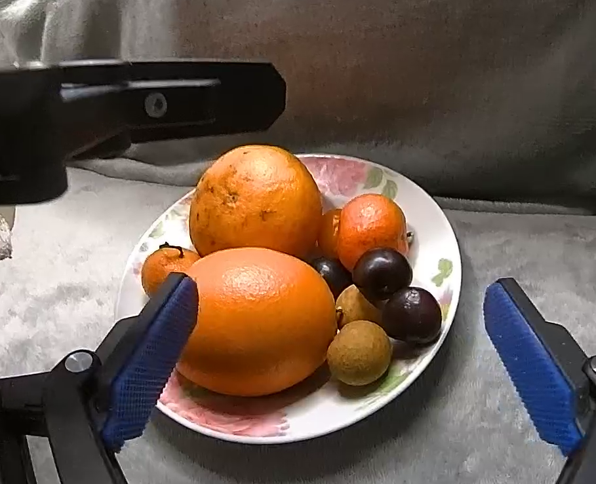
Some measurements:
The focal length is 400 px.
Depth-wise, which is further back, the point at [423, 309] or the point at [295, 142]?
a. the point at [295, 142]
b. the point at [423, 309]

a

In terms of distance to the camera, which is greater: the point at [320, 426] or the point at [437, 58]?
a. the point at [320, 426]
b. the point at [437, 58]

b

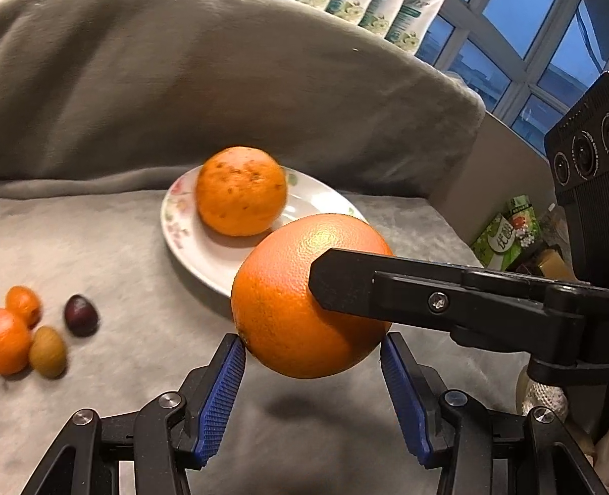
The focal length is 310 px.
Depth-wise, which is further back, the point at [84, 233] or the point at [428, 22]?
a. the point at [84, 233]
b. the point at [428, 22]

b

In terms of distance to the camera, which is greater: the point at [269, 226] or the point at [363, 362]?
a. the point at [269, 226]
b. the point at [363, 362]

a

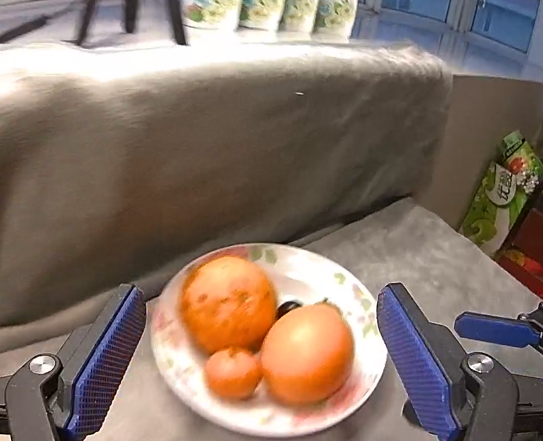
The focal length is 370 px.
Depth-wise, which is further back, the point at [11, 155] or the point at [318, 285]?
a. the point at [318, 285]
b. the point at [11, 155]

a

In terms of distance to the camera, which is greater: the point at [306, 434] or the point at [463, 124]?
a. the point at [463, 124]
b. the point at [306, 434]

a

